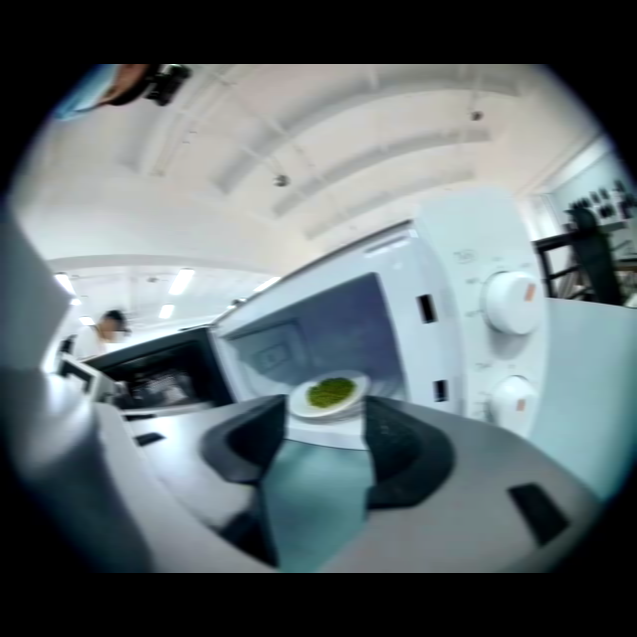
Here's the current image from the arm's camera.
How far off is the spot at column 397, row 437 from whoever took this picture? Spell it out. five centimetres
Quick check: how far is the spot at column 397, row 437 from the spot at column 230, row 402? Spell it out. thirty centimetres
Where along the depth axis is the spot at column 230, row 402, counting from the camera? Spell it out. twenty-four centimetres
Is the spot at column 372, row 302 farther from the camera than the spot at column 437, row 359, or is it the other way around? the spot at column 372, row 302
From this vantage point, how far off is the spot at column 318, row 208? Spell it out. three hundred eighteen centimetres
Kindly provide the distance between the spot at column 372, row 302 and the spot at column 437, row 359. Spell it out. twenty-nine centimetres
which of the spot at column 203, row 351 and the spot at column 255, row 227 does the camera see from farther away the spot at column 255, row 227
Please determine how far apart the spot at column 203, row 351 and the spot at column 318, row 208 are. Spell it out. four hundred six centimetres
